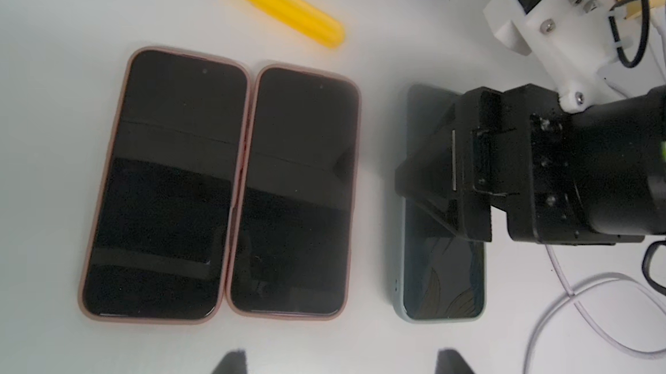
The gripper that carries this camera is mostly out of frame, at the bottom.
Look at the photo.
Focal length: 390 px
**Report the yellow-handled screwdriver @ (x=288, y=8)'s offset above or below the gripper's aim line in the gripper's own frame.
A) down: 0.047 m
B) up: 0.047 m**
B) up: 0.047 m

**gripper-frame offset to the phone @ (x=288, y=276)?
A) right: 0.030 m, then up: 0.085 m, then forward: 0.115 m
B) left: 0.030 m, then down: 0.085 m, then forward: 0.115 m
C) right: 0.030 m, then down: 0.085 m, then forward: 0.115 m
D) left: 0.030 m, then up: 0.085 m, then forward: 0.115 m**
B) left: 0.030 m, then down: 0.085 m, then forward: 0.115 m

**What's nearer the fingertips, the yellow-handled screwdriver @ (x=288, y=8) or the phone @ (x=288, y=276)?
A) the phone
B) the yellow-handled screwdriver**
A) the phone

